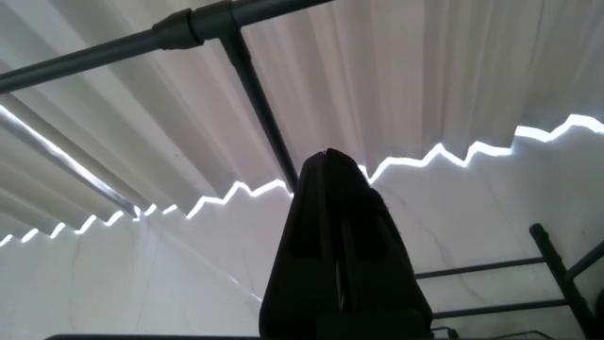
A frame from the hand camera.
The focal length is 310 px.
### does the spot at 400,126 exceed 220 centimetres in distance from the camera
No

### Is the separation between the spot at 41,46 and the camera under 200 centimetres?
Yes

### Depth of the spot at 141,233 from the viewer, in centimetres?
156.0

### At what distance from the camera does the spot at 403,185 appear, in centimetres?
137.7

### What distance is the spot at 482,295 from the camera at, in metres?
1.062

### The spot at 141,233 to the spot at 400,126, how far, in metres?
1.354

